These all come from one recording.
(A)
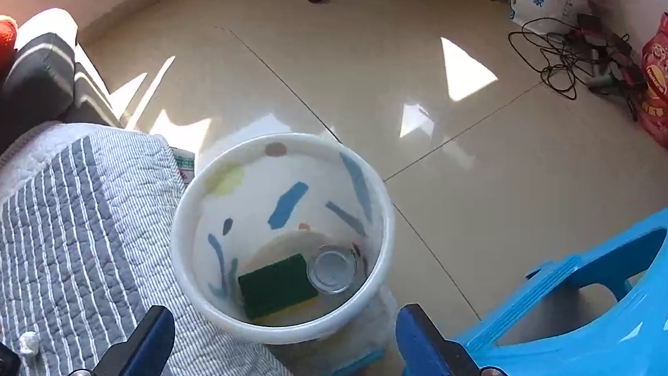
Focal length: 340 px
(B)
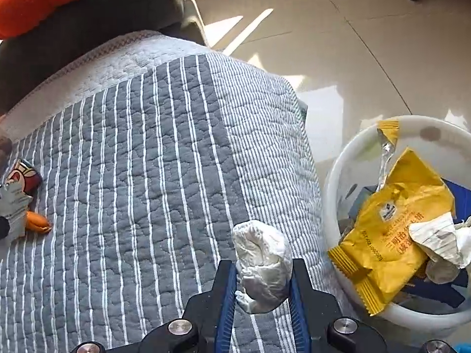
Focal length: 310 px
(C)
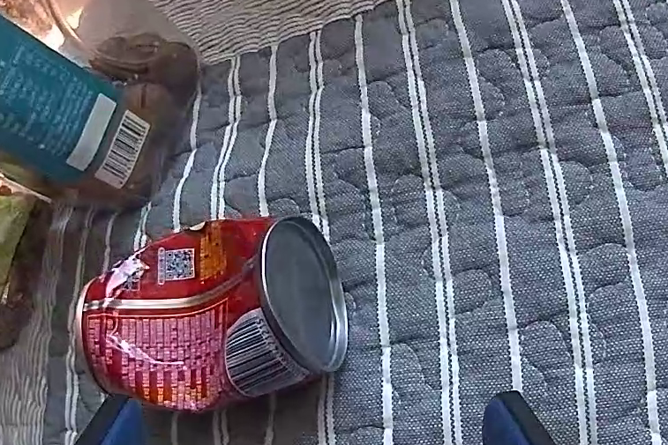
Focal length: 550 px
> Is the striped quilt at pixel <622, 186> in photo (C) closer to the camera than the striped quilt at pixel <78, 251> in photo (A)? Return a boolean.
True
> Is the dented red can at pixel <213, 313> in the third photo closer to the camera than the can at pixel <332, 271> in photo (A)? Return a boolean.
True
